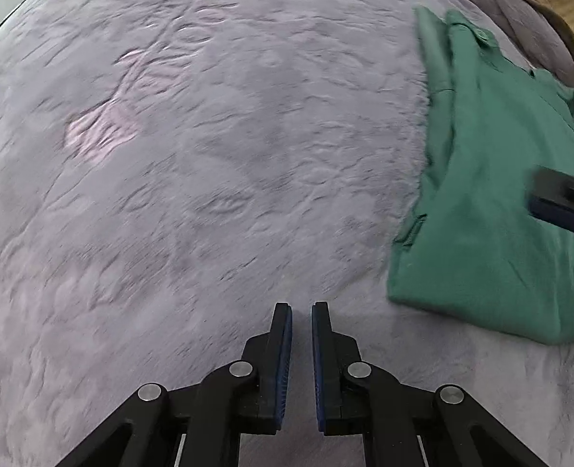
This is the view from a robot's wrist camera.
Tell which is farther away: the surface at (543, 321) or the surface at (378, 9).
the surface at (378, 9)
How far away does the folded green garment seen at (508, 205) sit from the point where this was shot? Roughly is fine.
16 cm
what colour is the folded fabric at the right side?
green
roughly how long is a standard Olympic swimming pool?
50 metres
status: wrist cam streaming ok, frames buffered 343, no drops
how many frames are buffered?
343 frames
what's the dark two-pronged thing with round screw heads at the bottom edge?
gripper fingers
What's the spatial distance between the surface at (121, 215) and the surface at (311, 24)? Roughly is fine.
19 cm
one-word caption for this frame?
Laundry
